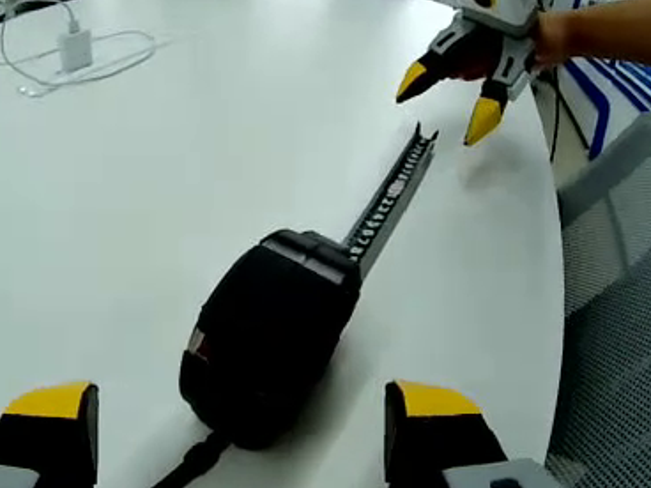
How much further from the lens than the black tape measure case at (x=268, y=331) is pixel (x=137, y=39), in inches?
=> 14.5 inches.
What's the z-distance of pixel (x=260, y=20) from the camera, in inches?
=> 25.1 inches.
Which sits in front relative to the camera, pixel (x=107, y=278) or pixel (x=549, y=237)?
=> Pixel (x=107, y=278).
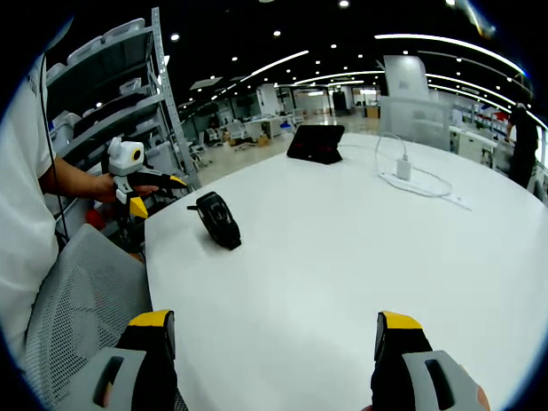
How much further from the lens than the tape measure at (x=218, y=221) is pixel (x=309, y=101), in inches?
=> 196.8 inches.
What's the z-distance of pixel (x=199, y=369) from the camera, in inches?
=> 5.2 inches.
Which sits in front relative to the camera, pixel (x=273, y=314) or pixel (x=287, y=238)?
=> Pixel (x=273, y=314).
